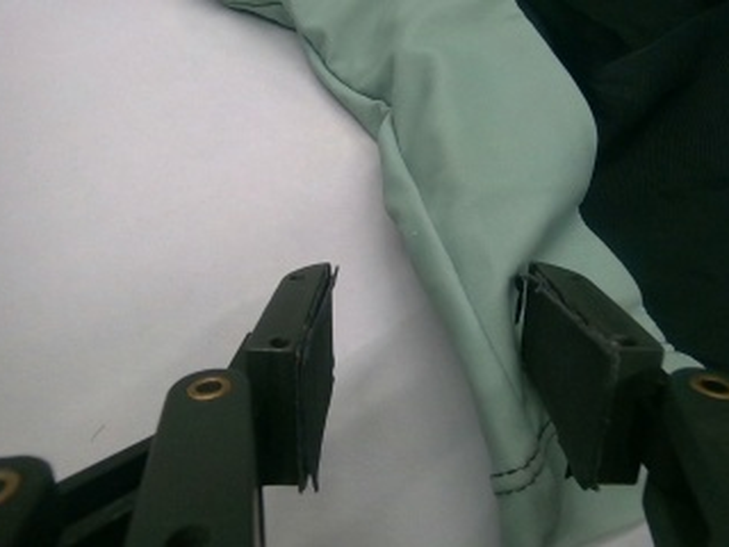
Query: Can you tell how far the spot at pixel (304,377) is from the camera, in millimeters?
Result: 72 mm
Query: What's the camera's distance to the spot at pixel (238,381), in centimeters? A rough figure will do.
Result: 7 cm
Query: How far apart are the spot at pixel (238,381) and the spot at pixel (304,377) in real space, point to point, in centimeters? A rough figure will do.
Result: 1 cm
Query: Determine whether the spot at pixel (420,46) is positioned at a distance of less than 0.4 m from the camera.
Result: Yes
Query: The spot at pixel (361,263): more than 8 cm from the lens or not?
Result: Yes
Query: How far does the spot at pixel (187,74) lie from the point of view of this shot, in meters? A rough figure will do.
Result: 0.19 m
